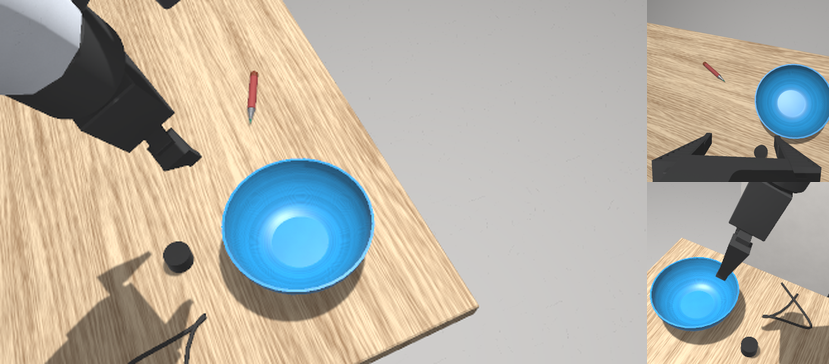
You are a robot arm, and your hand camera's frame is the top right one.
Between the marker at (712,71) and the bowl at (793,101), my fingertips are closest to the bowl.
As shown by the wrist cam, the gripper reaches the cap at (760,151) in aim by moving down.
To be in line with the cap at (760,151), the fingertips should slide 3 centimeters to the right.
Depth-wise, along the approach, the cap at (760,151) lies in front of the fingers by 17 centimeters.
